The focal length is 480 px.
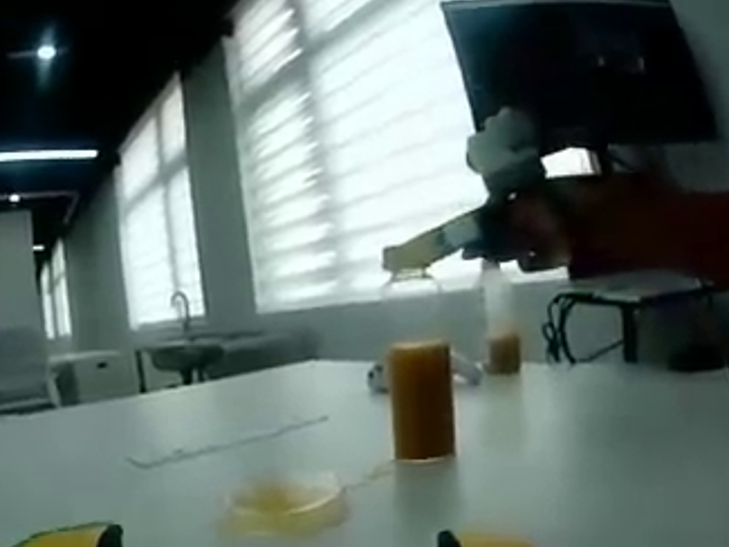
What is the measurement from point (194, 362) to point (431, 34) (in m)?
1.708

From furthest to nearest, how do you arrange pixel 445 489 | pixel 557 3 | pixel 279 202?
1. pixel 279 202
2. pixel 557 3
3. pixel 445 489

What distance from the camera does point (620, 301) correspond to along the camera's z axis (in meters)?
0.748

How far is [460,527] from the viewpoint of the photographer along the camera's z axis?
0.997ft

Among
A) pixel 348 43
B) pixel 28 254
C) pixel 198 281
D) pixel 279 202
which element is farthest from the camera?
pixel 28 254

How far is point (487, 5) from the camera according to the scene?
3.116 ft

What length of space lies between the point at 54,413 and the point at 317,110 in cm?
163.1

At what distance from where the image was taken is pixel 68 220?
17.085 ft

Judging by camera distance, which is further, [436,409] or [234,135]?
[234,135]

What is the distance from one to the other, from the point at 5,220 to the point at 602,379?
5.684 meters

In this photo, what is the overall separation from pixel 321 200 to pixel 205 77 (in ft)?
4.543

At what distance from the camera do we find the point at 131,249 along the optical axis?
3.831 m

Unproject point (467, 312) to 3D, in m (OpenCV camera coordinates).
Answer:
(0.336, 0.119, 1.510)

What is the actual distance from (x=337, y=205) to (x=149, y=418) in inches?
52.50

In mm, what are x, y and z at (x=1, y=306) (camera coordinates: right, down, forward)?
(-3860, 257, 4003)

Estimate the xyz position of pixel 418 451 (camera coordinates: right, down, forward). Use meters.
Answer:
(0.060, 0.178, 0.458)

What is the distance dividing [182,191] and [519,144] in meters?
2.958

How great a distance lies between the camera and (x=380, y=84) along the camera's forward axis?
177.0 cm

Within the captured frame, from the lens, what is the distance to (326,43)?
6.433 feet

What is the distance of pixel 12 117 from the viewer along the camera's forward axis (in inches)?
116.66

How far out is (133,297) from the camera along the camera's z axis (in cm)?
381.6

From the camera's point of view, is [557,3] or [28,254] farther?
[28,254]

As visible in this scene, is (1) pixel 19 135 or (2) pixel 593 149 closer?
(2) pixel 593 149
